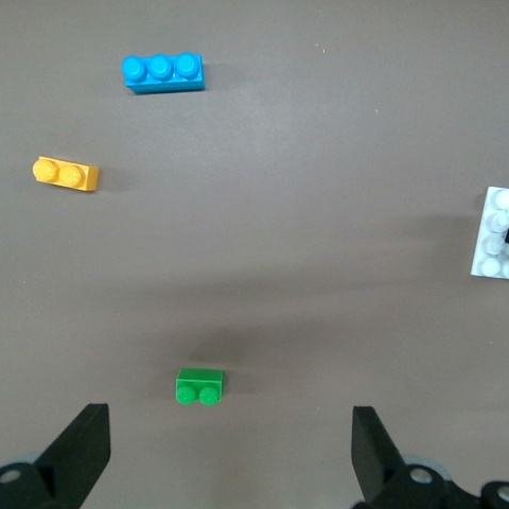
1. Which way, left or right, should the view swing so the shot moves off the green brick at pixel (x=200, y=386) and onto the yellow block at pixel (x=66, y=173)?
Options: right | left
left
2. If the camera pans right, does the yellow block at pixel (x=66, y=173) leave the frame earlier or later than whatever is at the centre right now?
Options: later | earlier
earlier
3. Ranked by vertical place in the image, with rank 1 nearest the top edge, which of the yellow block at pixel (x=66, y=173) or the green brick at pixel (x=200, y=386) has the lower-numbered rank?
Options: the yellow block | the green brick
the yellow block
